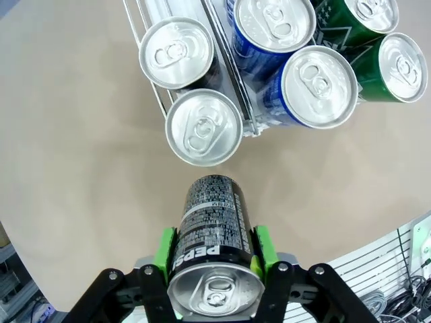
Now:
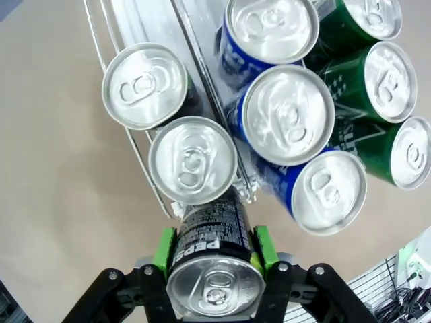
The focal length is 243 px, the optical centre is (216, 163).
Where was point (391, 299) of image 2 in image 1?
[404, 289]
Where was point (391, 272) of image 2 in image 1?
[405, 257]
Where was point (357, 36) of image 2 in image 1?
out of view
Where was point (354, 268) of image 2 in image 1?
[365, 235]
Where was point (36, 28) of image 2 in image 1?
out of view
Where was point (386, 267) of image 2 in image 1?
[401, 251]
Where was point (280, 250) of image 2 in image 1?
[287, 203]
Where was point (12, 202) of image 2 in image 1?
[27, 153]
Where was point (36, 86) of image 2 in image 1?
[60, 42]
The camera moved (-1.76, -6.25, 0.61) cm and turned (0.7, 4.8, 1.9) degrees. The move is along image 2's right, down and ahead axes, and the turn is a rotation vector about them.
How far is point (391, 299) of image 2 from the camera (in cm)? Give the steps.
In image 1: (404, 289)
Lens distortion: too large to triangulate
Estimated depth ≈ 51.2 cm
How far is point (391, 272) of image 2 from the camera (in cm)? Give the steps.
In image 1: (405, 257)
Lens distortion: too large to triangulate
Estimated depth ≈ 49.4 cm
